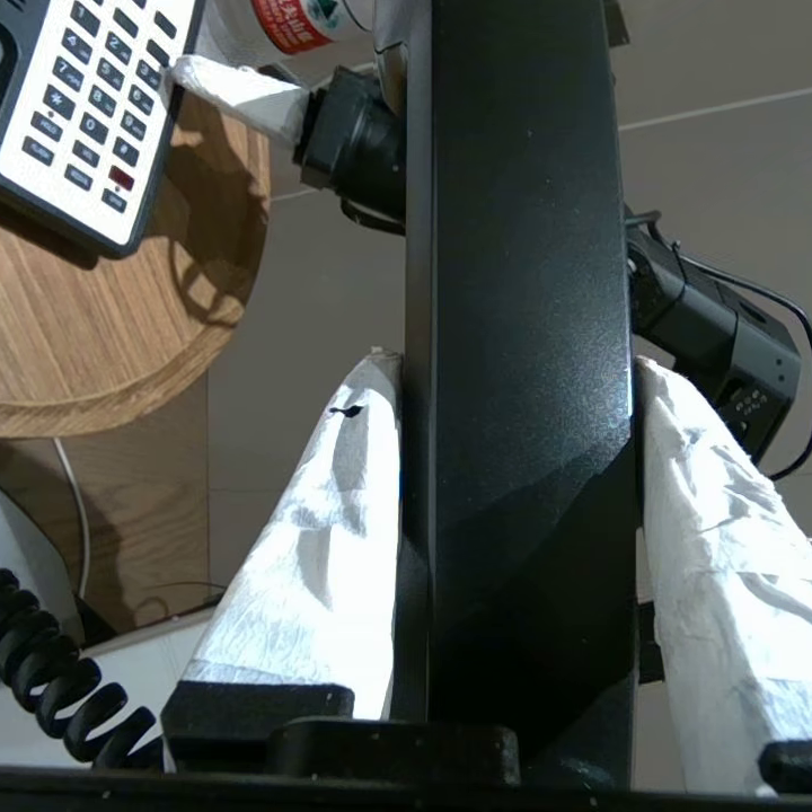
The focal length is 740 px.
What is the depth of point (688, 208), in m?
1.036
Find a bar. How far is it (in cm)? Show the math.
Pixel: (514, 168)
Edge pixels: (402, 390), (631, 394)
Size in pixels = sqrt((631 - 402)**2 + (394 - 390)**2) = 229 px
Actual size ~ 3.2 cm
Distance = focal length * actual size / size in pixels = 740 * 3.2 / 229 = 10.3 cm
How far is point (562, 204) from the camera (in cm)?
10.6
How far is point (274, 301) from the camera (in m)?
1.299
